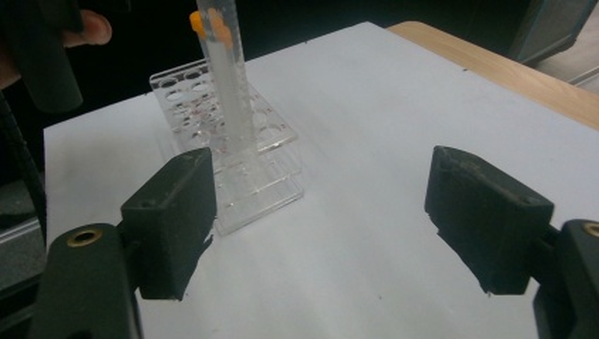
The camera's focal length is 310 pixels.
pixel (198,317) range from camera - 20.9 centimeters.
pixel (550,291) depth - 6.2 centimeters.
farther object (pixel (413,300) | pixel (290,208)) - Pixel (290,208).
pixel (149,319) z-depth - 21.0 centimeters.
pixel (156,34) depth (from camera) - 67.4 centimeters.
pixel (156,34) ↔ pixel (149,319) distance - 65.0 centimeters.
